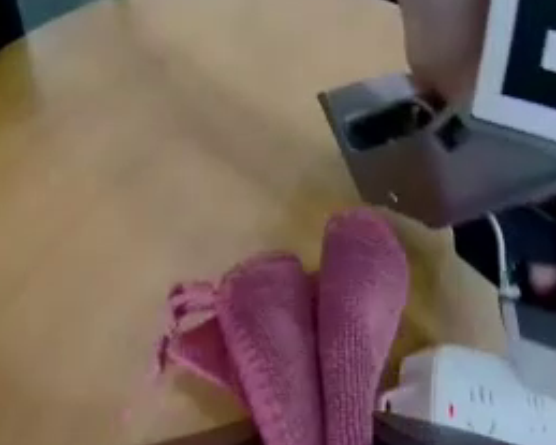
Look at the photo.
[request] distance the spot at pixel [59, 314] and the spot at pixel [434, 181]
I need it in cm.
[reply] I get 14.7 cm.
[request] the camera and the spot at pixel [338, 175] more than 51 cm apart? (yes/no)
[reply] No.
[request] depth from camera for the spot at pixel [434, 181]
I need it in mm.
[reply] Depth: 94 mm.
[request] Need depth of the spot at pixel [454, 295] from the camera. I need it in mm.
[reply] I'd estimate 188 mm.
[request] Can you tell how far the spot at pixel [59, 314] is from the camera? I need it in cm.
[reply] Approximately 11.7 cm.
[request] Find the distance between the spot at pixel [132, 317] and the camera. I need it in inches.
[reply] Depth: 4.9 in.
